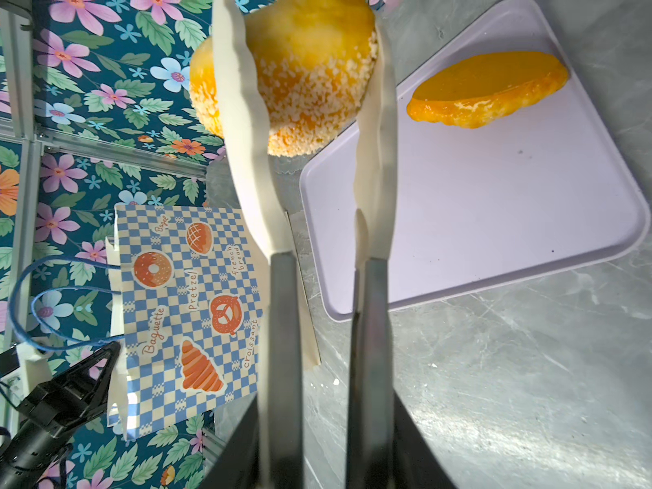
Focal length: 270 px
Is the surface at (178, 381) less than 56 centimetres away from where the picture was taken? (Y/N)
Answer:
Y
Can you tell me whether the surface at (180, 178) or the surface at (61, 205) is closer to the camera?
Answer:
The surface at (61, 205)
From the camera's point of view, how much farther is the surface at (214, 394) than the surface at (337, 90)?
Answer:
26.4 centimetres
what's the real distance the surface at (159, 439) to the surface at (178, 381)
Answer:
58.3 centimetres
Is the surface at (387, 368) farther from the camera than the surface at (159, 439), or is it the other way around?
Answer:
The surface at (159, 439)
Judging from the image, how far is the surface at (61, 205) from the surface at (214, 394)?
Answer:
64.7 centimetres
